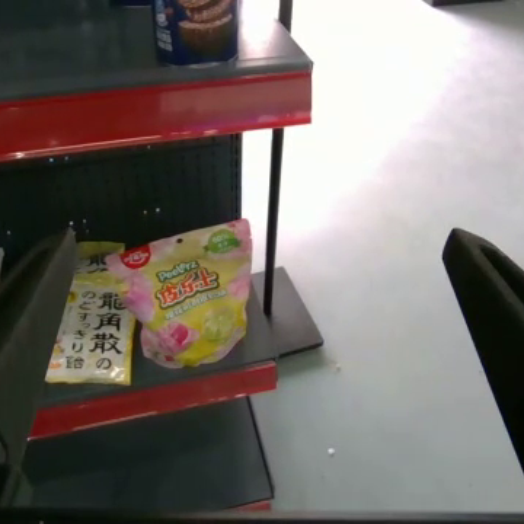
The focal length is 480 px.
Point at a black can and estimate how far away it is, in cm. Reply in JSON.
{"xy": [214, 37], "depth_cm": 34.7}
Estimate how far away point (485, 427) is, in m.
1.26
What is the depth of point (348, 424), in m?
1.24
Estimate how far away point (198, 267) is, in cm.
58.6
